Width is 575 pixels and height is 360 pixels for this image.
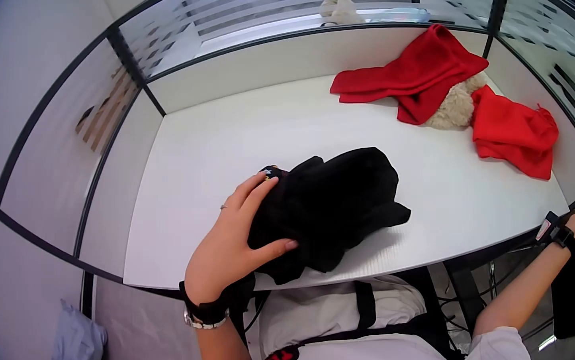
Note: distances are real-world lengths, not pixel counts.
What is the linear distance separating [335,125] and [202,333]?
1.497ft

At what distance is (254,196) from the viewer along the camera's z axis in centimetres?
30.7

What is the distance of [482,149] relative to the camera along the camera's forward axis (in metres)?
0.372

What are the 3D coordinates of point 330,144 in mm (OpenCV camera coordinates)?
(86, -71, 489)

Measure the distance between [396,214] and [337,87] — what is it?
1.196ft

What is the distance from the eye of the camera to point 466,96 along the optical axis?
37.4 centimetres

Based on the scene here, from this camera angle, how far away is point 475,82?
0.384 metres

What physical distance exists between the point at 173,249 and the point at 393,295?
0.452 meters

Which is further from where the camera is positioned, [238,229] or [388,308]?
[388,308]

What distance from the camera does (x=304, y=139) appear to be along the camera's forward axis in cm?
51.1

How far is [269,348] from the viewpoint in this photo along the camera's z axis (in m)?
0.372

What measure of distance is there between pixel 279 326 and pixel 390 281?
22.7 centimetres

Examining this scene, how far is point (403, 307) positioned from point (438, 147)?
31.9cm

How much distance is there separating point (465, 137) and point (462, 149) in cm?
4.0

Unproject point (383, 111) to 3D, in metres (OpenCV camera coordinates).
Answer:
(0.204, -0.149, 0.487)

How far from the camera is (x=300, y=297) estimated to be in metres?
0.408

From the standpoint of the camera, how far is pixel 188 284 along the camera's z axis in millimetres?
261

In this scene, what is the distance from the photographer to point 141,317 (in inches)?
42.12

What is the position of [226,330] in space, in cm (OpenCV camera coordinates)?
(-9.1, 20.4, 28.5)
